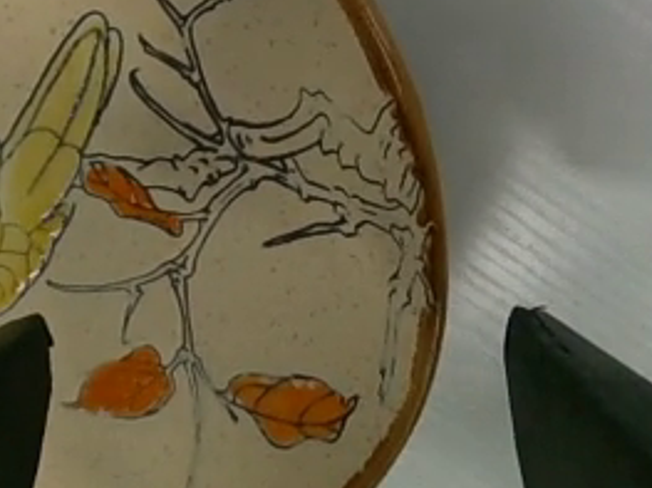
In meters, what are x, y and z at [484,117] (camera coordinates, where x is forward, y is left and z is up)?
(0.173, -0.028, 0.022)

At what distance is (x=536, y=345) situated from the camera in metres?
0.132

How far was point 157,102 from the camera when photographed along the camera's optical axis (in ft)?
0.537

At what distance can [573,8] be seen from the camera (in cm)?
16.0

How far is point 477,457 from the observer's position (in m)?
0.204

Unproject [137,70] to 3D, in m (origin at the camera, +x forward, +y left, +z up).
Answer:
(0.162, 0.031, 0.029)

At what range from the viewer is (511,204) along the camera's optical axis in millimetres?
178

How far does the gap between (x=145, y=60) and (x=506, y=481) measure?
4.45 inches

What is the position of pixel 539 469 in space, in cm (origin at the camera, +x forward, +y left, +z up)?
(13.2, -2.8, -3.0)

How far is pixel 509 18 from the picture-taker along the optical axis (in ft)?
0.538

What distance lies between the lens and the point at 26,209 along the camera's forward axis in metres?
0.180

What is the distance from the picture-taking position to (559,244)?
17.9cm

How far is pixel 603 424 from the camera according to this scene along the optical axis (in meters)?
0.101
